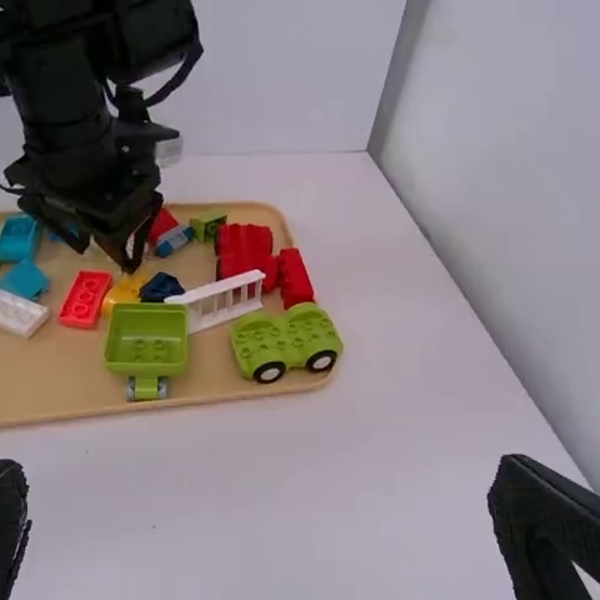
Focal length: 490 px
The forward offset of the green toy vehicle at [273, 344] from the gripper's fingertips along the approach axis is 30 cm.
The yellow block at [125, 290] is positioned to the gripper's left.
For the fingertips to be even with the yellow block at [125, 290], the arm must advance 35 cm.
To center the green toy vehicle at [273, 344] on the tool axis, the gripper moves 1 cm right and 14 cm down.
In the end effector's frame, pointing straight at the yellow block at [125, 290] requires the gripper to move down.
